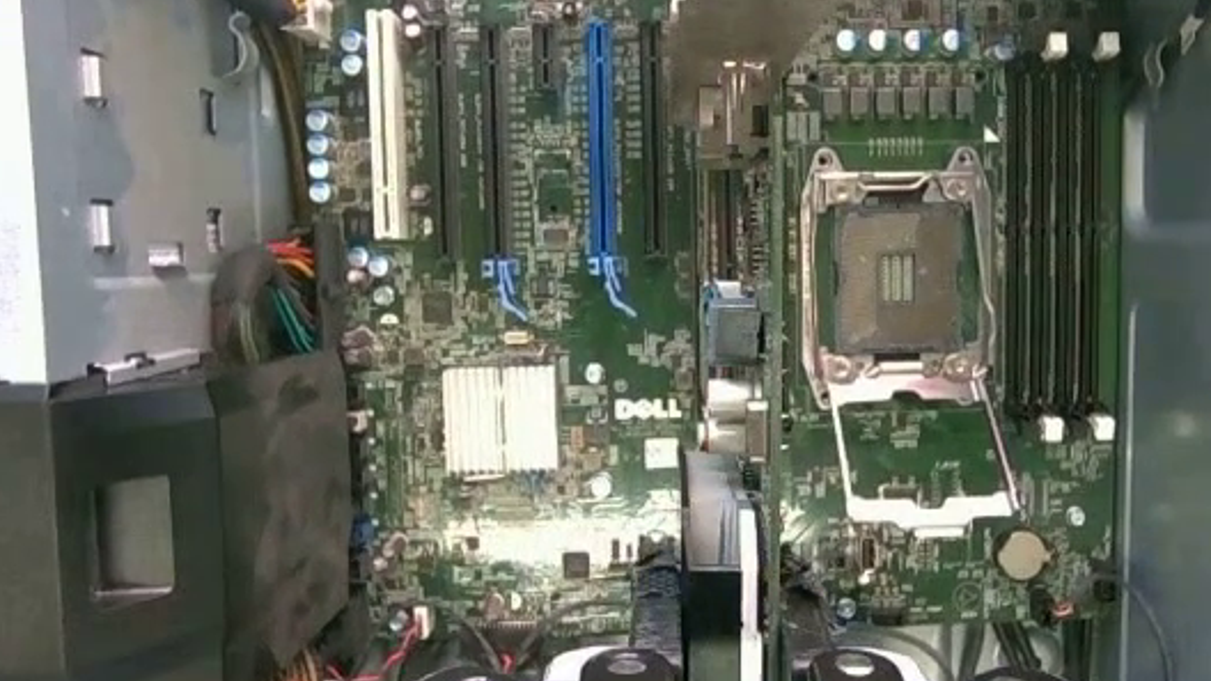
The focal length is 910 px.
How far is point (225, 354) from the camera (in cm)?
28.8
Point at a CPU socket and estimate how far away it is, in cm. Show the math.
Location: (893, 239)
Edge pixels: (895, 171), (899, 394)
Span in pixels = sqrt((899 - 895)^2 + (394 - 171)^2) = 223 px
Physical span ≈ 8.7 cm
Distance = focal length * physical span / span in pixels = 910 * 8.7 / 223 = 35.5 cm
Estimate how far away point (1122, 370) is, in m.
0.362
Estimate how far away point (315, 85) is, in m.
0.350
